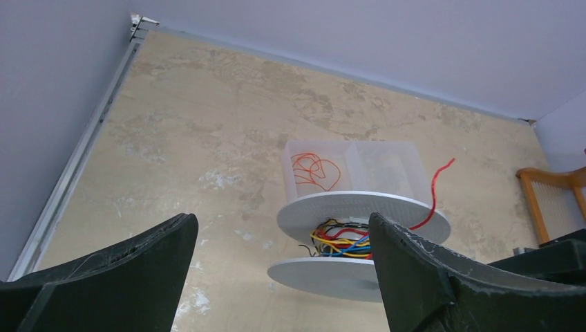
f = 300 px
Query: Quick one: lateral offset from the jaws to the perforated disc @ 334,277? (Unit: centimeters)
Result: Right 4.6 centimeters
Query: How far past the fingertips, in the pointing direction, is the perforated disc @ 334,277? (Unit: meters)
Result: 0.041 meters
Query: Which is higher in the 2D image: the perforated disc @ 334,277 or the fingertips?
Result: The fingertips
